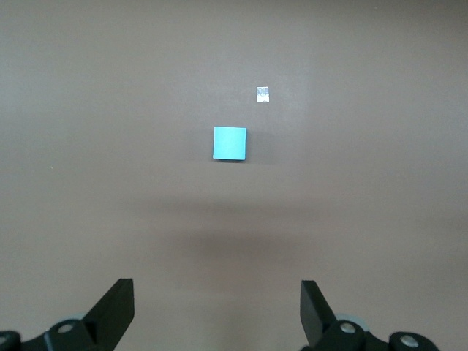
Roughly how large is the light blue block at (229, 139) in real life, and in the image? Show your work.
Real size ≈ 6.3 cm
Edge pixels: (229, 160), (230, 127)
Size in pixels = √((230 - 229)² + (160 - 127)²) = 33 px
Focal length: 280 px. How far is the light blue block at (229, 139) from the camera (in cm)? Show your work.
Distance from the camera = focal length × real size / size in pixels = 280 × 6.3 / 33 = 53.5 cm
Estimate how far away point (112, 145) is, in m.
0.605
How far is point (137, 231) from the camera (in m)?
0.629
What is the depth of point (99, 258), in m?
0.641
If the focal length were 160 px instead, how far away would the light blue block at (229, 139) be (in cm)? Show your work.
Distance from the camera = focal length × real size / size in pixels = 160 × 6.3 / 33 = 30.5 cm
